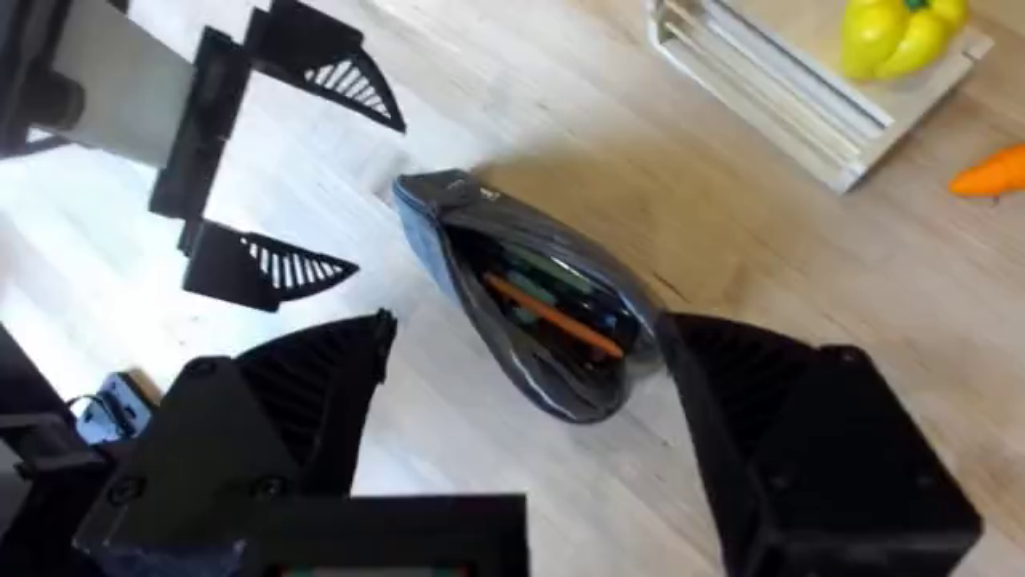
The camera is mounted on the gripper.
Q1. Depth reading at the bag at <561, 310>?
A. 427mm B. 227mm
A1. A.

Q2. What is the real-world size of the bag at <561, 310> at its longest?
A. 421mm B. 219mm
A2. B.

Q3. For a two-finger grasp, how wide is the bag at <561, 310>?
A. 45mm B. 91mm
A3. B.

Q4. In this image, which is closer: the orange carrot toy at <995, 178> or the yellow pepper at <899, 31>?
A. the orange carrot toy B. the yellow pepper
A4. B.

